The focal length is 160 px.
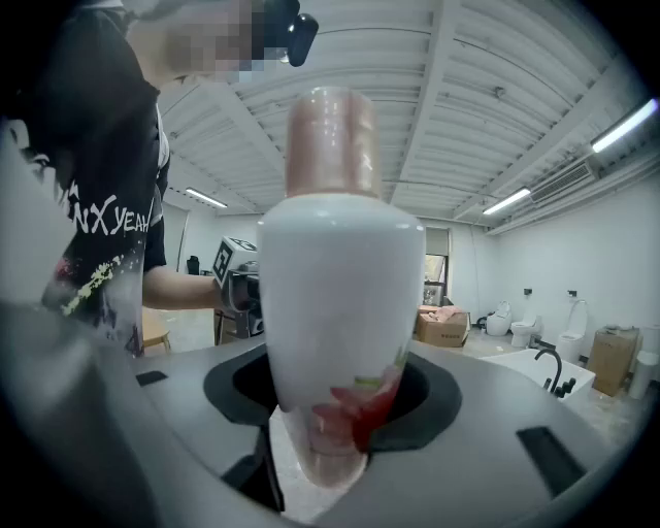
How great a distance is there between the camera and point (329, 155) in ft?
0.21

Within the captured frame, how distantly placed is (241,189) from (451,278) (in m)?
6.22

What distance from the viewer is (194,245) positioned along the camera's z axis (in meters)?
4.39

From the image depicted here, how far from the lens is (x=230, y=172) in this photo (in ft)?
9.38

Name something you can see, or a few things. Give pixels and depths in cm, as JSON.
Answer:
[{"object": "bottle", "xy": [336, 299], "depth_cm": 5.3}]

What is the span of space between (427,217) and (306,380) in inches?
185.86

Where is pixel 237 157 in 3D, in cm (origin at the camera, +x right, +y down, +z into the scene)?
(-176.1, -195.2, 237.6)

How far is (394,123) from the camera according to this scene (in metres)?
1.53

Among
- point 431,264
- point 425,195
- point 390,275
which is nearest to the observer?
point 390,275

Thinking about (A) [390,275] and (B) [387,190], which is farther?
(B) [387,190]

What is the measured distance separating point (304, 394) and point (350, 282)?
2.48 inches

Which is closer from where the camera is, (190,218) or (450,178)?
(450,178)

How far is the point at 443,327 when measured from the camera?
2.44 m

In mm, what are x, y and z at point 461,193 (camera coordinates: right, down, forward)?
(2889, -1478, 2686)

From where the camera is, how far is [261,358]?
67 mm

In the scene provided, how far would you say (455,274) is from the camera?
3.64m

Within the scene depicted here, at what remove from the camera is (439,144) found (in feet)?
5.43

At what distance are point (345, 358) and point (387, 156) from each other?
2891mm
